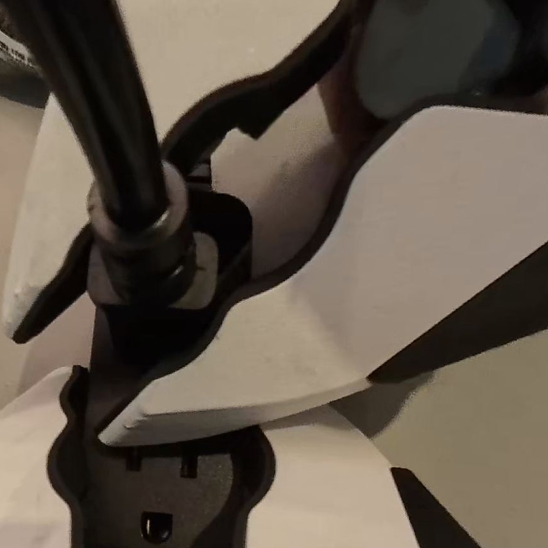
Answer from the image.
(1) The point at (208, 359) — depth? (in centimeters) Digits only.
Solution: 8.8
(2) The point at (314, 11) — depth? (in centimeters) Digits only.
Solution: 8.6
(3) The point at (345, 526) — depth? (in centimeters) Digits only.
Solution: 7.7
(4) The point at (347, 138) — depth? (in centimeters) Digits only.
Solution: 14.0
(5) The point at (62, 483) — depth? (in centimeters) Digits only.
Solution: 7.9
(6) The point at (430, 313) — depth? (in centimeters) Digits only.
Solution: 8.6
